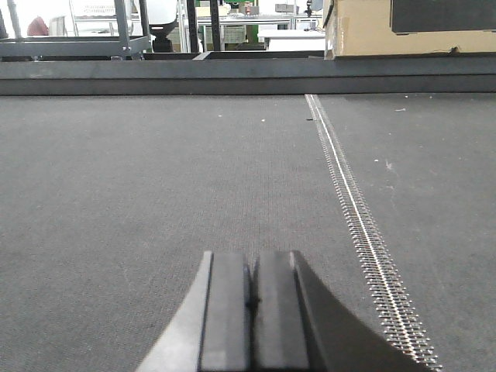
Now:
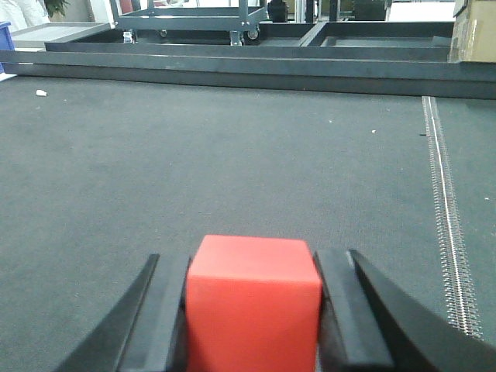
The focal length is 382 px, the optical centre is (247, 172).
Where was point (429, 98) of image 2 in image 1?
[311, 95]
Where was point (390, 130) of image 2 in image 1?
[279, 119]
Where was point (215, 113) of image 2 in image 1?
[90, 116]
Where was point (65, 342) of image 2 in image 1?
out of view
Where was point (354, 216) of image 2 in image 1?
[250, 187]
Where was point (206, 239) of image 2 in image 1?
moved
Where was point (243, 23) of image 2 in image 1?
[125, 48]
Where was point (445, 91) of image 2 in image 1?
[324, 88]
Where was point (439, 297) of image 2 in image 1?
[347, 245]
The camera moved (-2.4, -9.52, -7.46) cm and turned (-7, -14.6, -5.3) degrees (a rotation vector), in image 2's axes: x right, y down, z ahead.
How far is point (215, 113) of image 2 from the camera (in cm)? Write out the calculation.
Match in image 1: (90, 116)
Lens distortion: small
Without the rotation = (90, 116) rotated by (7, 14.6, 5.3) degrees = (200, 63)
Disparity in y = 63 - 113 = -50 px
Pixels from centre = 63 - 172 = -109 px
Depth = (focal length × move down - pixels from centre × move ahead) / disparity = (382 × (-9.52) - (-109) × (-7.46)) / (-50) = (-3636.64 - 813.14) / (-50) = -4449.78 / (-50) = 89.0 cm
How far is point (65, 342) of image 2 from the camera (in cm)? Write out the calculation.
Match in image 1: out of view, so can't triangulate
Depth ≈ 38.5 cm
